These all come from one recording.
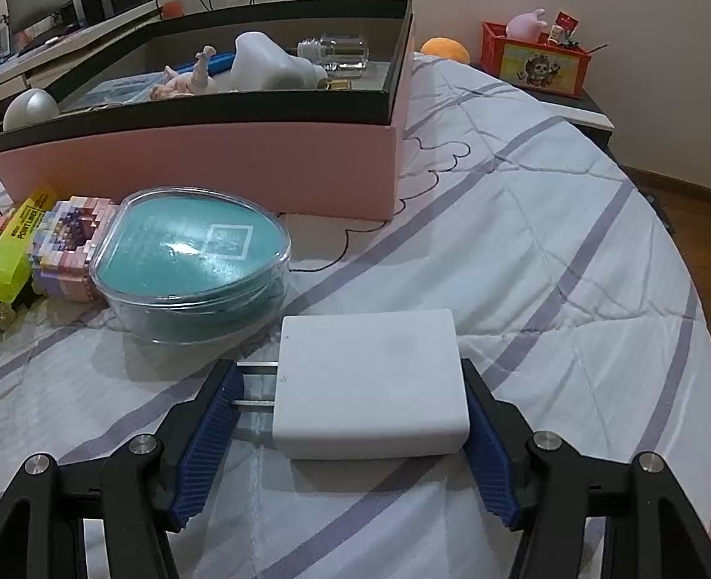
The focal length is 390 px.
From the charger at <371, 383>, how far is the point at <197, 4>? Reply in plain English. They're about 150.9 cm apart.
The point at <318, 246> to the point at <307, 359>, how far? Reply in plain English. ~6.5 cm
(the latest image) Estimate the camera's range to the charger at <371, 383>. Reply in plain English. About 9.6 cm.
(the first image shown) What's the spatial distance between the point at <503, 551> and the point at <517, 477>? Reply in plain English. Estimated: 3.4 cm.
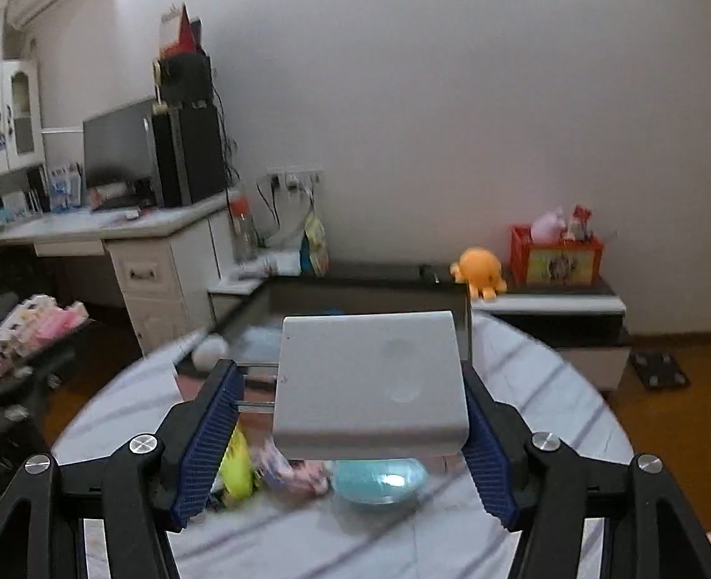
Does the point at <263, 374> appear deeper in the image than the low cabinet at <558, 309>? no
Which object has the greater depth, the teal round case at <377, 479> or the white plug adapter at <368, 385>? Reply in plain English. The teal round case, by depth.
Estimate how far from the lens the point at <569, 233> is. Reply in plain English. That's 126.4 cm.
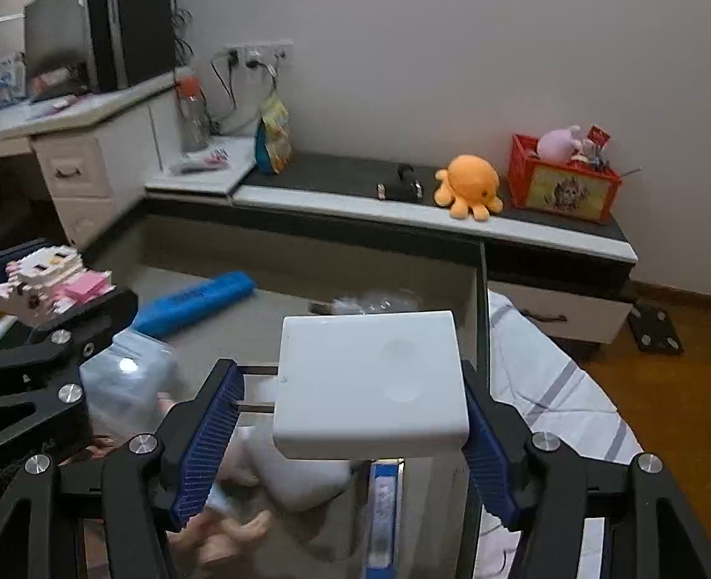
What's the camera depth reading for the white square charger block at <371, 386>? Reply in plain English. It's 9.7 cm away.
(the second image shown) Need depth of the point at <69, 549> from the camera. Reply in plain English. Approximately 4.8 cm.
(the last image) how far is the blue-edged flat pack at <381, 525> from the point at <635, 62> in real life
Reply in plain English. Close to 138.6 cm.
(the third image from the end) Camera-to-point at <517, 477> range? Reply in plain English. That's 6.8 cm.
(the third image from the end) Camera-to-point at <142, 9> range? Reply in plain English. About 87.4 cm.
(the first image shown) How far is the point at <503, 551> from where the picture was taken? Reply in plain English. I'd say 8.1 cm.
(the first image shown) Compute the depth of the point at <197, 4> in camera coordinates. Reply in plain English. That's 103.3 cm.
